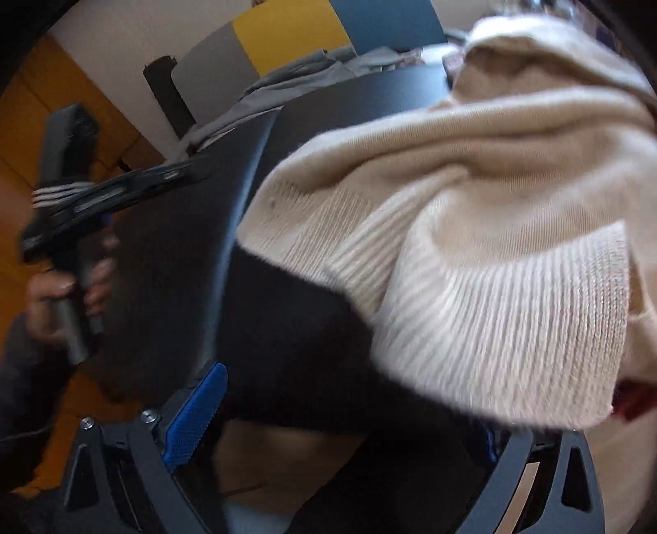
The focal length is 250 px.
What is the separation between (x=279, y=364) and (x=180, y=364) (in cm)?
11.0

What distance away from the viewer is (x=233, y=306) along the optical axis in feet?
0.641

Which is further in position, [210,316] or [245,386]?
[210,316]

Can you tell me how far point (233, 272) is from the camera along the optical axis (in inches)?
8.28

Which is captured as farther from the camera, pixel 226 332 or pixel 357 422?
pixel 226 332

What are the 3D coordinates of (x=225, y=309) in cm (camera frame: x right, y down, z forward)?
(-8.4, 1.7, 19.8)

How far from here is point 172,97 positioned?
73.6 centimetres

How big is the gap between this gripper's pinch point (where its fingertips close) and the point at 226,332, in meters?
0.100

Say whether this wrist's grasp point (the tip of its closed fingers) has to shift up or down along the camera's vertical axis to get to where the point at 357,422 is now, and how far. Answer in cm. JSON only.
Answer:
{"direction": "down", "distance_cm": 3.9}

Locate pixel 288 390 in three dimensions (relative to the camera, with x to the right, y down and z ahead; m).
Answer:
(-0.024, 0.065, 0.150)

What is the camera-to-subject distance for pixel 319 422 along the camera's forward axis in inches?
5.34

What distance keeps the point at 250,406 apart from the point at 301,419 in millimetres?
40

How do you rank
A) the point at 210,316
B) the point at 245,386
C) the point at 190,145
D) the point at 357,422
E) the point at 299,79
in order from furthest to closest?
the point at 190,145
the point at 299,79
the point at 210,316
the point at 245,386
the point at 357,422

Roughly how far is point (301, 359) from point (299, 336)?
0.049 feet

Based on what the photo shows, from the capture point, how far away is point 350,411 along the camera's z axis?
0.433 ft

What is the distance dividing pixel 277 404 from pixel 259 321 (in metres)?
0.062

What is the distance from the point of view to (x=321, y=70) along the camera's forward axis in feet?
1.927

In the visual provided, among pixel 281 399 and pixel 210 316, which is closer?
pixel 281 399

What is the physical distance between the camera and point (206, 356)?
0.186 m

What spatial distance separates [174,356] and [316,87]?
785mm

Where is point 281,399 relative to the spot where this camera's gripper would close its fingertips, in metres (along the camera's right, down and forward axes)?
(-0.030, 0.035, 0.021)

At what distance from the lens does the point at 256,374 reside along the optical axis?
164 mm

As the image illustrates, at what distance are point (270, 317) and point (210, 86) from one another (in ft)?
3.480

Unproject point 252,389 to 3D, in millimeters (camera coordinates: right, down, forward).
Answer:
(-51, 70, 160)

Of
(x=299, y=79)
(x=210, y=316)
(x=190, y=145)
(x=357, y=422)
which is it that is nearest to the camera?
(x=357, y=422)

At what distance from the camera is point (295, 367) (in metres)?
0.155
